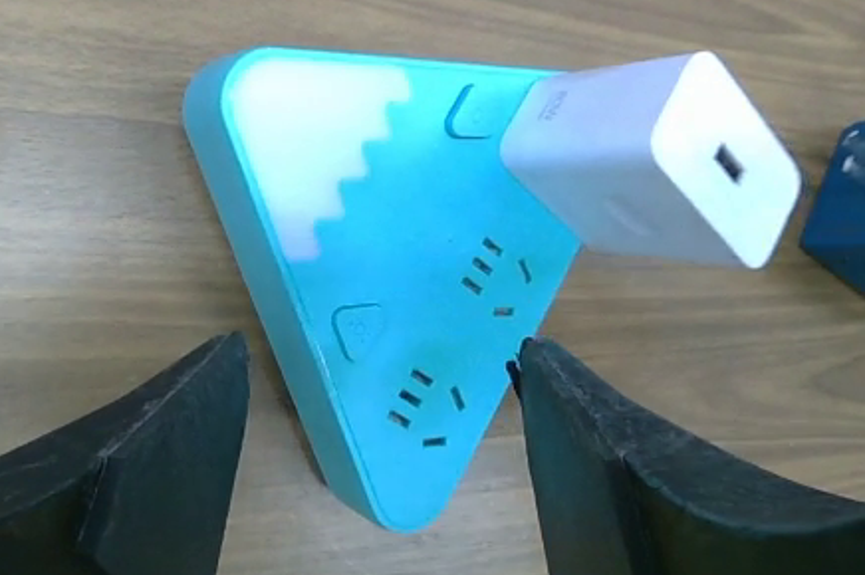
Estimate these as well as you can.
For the white plug to switch to the other side of the gripper, must it move left or right in the camera's view?
Left
Tapping the white plug on its left edge sends it which way, toward the centre or away from the centre of the image?
Away from the centre
